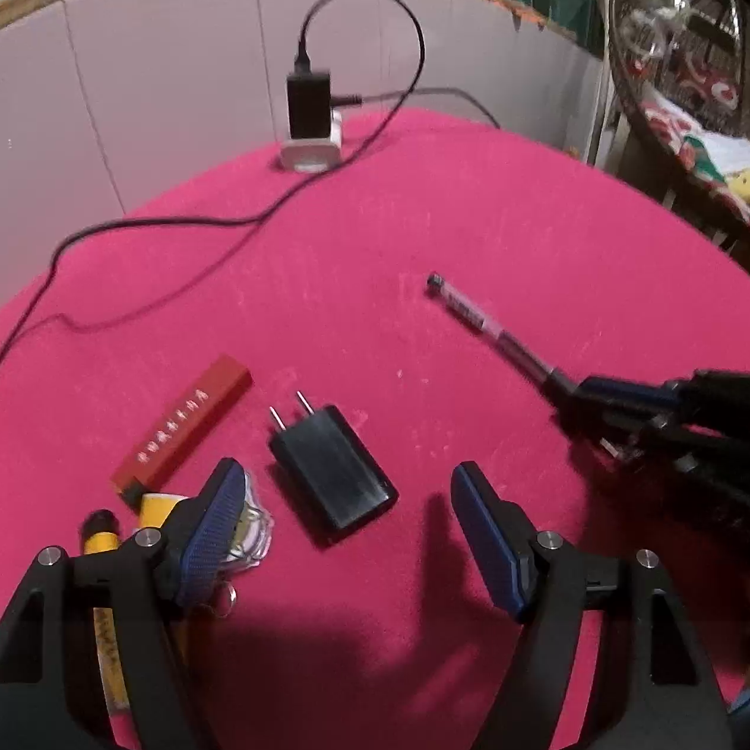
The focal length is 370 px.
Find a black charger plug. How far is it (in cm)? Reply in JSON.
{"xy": [330, 465], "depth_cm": 12.2}
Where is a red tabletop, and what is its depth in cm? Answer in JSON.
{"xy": [470, 227], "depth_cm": 23.8}
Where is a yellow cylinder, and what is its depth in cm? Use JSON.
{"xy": [104, 536], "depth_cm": 10.9}
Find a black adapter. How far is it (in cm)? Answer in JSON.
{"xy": [309, 104], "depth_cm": 25.2}
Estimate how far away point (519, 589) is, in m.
0.063
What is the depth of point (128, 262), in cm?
23.4
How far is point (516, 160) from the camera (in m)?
0.323
